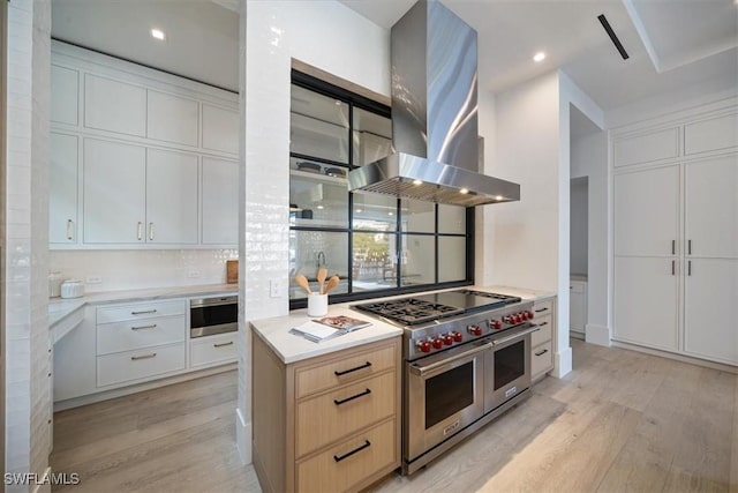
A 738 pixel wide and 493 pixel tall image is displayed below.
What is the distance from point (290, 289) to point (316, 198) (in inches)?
29.5

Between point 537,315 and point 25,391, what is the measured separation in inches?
132

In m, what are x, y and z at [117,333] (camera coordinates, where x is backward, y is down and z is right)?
(-2.36, 0.73, -2.13)

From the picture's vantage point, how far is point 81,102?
2457 millimetres

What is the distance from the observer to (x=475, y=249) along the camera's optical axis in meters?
3.25

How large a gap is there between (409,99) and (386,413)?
2.07 m

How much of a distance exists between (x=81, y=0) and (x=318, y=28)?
5.82 ft

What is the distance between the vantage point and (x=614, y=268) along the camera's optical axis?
3.57 m

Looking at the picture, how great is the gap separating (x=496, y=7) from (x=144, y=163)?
3331 millimetres

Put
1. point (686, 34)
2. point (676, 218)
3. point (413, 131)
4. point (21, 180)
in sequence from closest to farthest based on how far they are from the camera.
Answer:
point (21, 180), point (413, 131), point (686, 34), point (676, 218)

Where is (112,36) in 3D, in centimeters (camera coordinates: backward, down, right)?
(-236, -177, -216)

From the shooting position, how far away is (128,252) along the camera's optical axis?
110 inches

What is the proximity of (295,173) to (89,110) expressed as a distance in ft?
6.81

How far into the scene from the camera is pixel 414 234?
9.27ft

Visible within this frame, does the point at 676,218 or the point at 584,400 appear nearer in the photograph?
the point at 584,400

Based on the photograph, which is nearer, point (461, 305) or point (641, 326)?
point (461, 305)

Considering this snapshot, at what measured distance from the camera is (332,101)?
2.25 metres

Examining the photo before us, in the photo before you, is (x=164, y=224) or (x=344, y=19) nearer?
(x=344, y=19)

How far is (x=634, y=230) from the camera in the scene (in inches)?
134

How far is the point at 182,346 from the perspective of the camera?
8.66 ft

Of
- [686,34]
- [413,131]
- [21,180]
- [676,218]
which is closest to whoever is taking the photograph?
[21,180]

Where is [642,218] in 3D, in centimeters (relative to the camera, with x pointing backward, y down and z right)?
(-335, -33, 328)

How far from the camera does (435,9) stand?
6.51ft
